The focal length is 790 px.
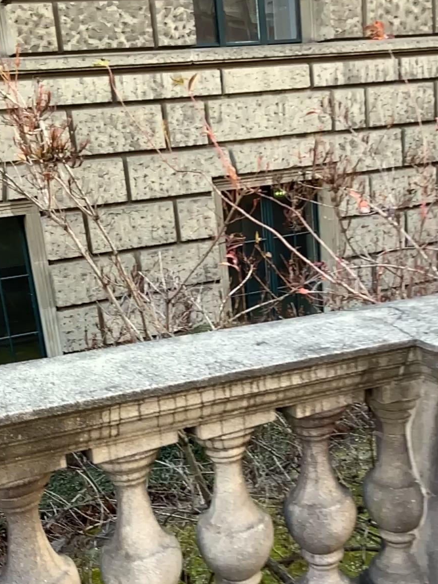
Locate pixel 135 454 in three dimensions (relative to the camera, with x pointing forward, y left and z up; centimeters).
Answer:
(181, 19, -37)

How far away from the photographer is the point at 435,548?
83.3 inches

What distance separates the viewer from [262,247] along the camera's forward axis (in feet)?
9.16

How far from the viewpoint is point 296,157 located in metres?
3.21

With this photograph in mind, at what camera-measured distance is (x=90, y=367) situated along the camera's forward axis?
1745 millimetres

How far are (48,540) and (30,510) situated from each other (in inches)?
4.6

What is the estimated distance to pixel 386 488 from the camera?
2174 millimetres

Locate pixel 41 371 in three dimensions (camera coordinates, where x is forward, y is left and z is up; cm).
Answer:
(173, 38, -17)

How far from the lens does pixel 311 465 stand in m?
2.03

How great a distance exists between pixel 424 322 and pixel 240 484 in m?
0.62

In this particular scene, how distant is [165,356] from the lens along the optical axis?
5.98 feet

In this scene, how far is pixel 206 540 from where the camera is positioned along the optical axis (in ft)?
6.44

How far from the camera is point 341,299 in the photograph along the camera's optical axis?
243 centimetres

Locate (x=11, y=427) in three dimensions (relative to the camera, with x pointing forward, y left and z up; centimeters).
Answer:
(157, 41, -27)
